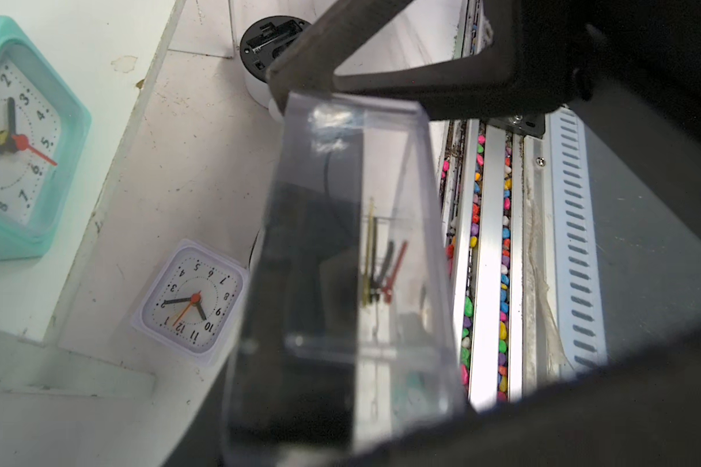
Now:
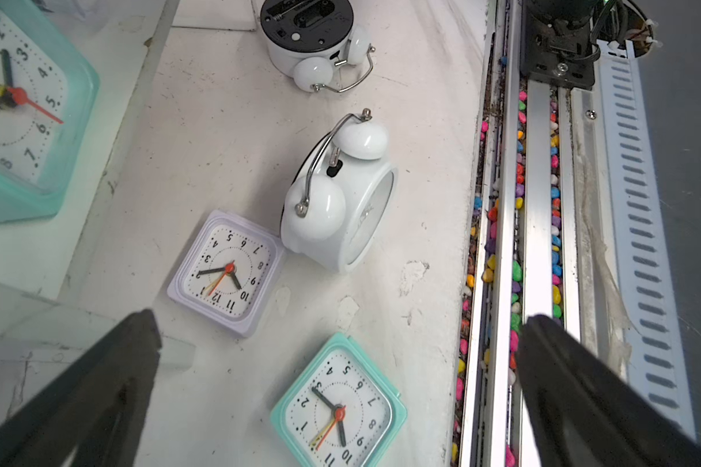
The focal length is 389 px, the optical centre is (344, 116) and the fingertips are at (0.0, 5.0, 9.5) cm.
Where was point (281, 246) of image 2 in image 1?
[248, 277]
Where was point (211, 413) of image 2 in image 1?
[167, 446]
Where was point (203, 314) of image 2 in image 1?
[165, 344]
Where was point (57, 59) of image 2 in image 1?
[55, 102]
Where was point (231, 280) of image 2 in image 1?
[196, 311]
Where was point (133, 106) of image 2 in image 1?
[122, 146]
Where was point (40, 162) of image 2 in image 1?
[31, 202]
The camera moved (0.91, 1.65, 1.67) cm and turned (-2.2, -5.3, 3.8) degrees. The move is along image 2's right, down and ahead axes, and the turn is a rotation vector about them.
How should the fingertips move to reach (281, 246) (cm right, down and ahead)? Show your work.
Match in image 1: (248, 277)
Lens distortion: small
Without the rotation = (248, 277) rotated by (2.2, 5.3, -3.8) degrees = (297, 262)
Shift in x = 297 - 281 = 16 px
Pixels from centre = 297 - 344 = -47 px
Depth = (focal length * move right - pixels from centre * move ahead) / shift = (389 * 0.91 - (-47) * 1.67) / 16 = (353.99 - (-78.49)) / 16 = 432.48 / 16 = 27.0 cm
Right of the camera: about -4.4 cm
Down from the camera: about 8.4 cm
Offset = (right, down, depth) - fingertips = (-4.4, 8.4, 27.0) - (0.0, 5.0, 9.5) = (-4.4, 3.4, 17.5) cm
Between the fingers? no
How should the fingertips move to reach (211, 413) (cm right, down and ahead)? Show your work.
Match in image 1: (167, 446)
Lens distortion: small
Without the rotation = (167, 446) rotated by (2.2, 5.3, -3.8) degrees = (233, 420)
Shift in x = 233 - 211 = 22 px
Pixels from centre = 233 - 344 = -111 px
Depth = (focal length * move right - pixels from centre * move ahead) / shift = (389 * 0.91 - (-111) * 1.67) / 22 = (353.99 - (-185.37)) / 22 = 539.36 / 22 = 24.5 cm
Right of the camera: about -8.4 cm
Down from the camera: about 17.6 cm
Offset = (right, down, depth) - fingertips = (-8.4, 17.6, 24.5) - (0.0, 5.0, 9.5) = (-8.4, 12.6, 15.0) cm
Between the fingers? no
